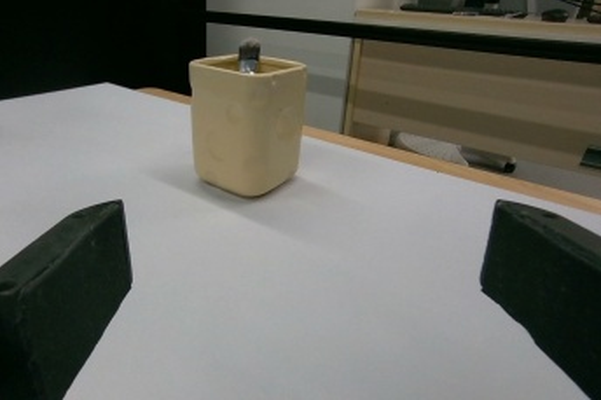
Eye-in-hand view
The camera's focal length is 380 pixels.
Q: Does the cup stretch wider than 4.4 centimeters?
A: yes
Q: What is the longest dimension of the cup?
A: 14.6 centimeters
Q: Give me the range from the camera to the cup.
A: 29.7 centimeters
